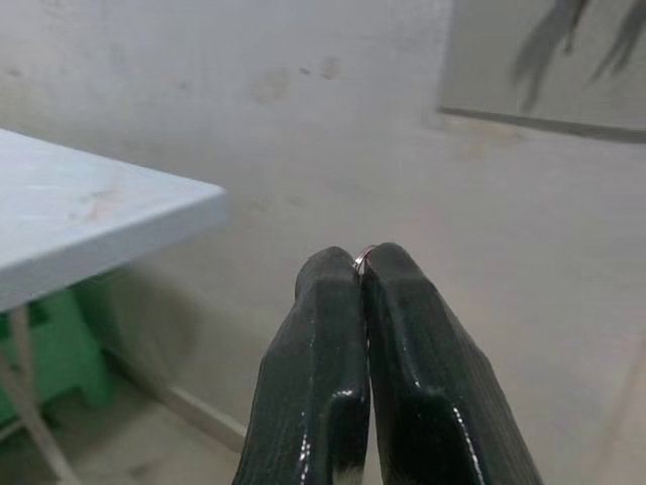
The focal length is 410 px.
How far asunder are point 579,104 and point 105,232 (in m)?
0.497

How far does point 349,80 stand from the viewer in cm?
51.6

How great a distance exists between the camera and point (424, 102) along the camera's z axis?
0.475 metres

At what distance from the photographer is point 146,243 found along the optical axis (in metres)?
0.481

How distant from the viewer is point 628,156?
38.9cm

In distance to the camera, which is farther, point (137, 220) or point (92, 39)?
point (92, 39)

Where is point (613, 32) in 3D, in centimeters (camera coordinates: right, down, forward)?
(25.5, -18.0, 36.0)

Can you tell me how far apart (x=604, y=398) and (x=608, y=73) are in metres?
0.369

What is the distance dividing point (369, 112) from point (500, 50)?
16.2 cm

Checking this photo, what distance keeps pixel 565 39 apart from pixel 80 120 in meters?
0.919

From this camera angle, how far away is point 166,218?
0.497 meters

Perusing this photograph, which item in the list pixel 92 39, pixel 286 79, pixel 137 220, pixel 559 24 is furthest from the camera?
pixel 92 39

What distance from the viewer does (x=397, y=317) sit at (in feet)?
0.217

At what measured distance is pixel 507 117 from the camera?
0.434 meters

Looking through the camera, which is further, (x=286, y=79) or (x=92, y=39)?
(x=92, y=39)

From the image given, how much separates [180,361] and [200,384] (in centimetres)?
7.5

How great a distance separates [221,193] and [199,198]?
0.106 feet

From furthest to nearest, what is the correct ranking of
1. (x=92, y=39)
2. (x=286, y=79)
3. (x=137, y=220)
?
(x=92, y=39) → (x=286, y=79) → (x=137, y=220)

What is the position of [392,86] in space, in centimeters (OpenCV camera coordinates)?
(8.3, -18.1, 48.9)

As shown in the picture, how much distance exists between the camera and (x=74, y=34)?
829 millimetres

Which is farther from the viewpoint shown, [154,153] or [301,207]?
[154,153]

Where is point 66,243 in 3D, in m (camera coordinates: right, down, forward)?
(-0.257, 0.005, 0.410)

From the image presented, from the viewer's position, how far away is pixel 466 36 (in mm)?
425
